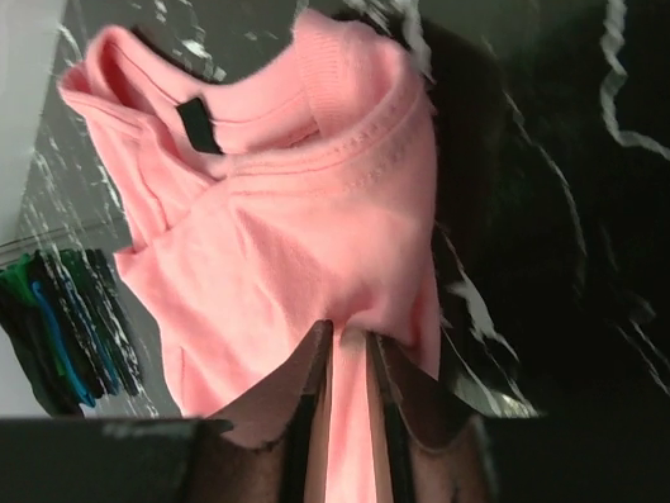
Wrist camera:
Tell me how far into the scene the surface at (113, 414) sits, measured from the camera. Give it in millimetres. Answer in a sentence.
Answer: The surface at (113, 414) sits about 728 millimetres away.
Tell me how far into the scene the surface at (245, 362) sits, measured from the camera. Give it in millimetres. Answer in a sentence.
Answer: The surface at (245, 362) sits about 213 millimetres away.
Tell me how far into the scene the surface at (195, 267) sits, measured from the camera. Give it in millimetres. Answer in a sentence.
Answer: The surface at (195, 267) sits about 213 millimetres away.
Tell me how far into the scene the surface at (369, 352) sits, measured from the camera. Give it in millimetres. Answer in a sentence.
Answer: The surface at (369, 352) sits about 125 millimetres away.
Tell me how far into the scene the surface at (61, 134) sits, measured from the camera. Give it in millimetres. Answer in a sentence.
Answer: The surface at (61, 134) sits about 363 millimetres away.
